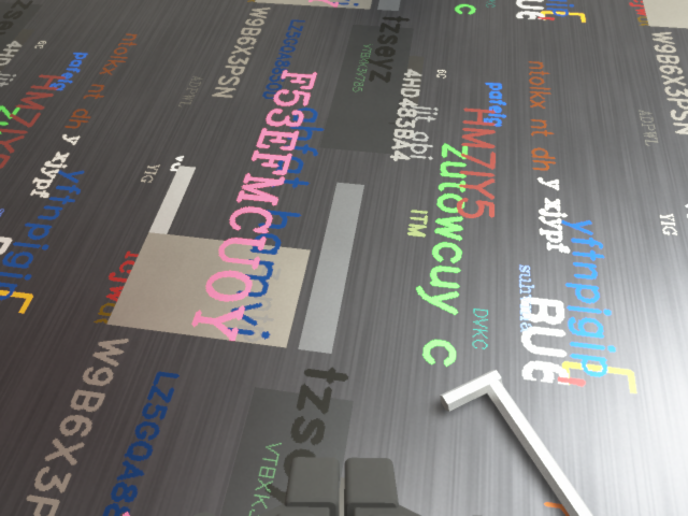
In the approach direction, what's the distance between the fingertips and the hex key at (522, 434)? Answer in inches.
1.4 inches
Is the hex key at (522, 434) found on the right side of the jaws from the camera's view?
yes
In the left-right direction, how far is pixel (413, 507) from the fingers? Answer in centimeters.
right: 1.8 centimeters
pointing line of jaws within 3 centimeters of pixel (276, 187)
no
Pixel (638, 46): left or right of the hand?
right
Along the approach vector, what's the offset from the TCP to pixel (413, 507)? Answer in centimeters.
2.6 centimeters
